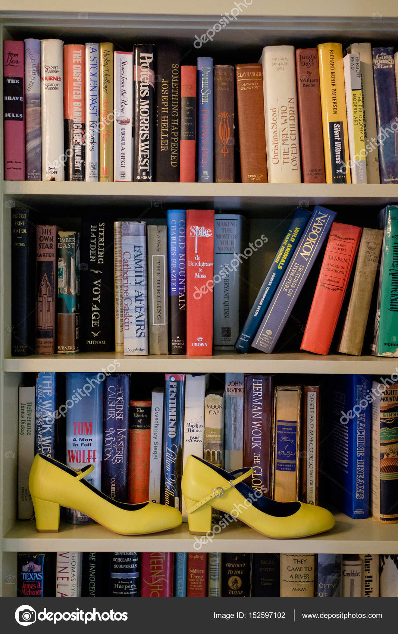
- the blue book spine near (84,429) width across (m): 0.05
- which bigger the pair of yellow shoes near (163,517) vs the blue book spine near (84,429): pair of yellow shoes
